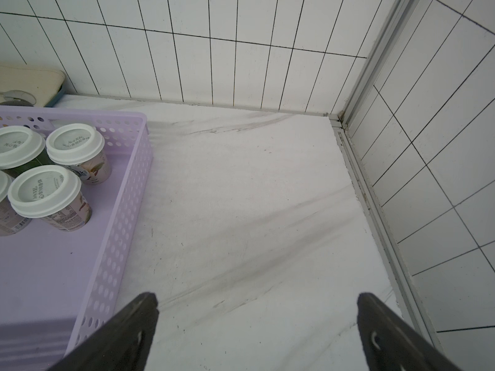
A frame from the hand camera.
**Question:** If a perception system reported the lid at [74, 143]'s side relative to the gripper in the camera view without error, which side would it report, left or right?
**Answer:** left

**Question:** Facing the same way as the lens, would the lid be off to your right or left?
**Answer:** left

**Question:** If this image is rotated 90 degrees clockwise, would the yogurt cup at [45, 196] end up below or above the gripper?
**Answer:** above

